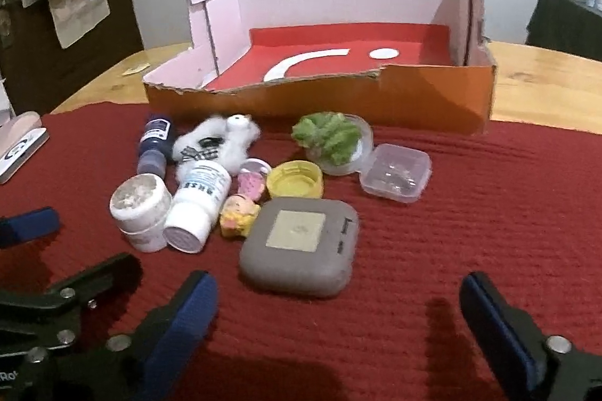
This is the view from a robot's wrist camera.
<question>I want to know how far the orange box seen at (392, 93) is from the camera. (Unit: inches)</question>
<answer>It's roughly 7.8 inches from the lens.</answer>
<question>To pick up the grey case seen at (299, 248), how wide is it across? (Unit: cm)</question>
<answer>Best guess: 4.7 centimeters.</answer>
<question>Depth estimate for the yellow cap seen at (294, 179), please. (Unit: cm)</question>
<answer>Somewhere near 18.1 centimeters.</answer>
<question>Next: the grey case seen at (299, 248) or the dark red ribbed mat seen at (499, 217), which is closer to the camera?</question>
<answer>The closer one is the grey case.</answer>
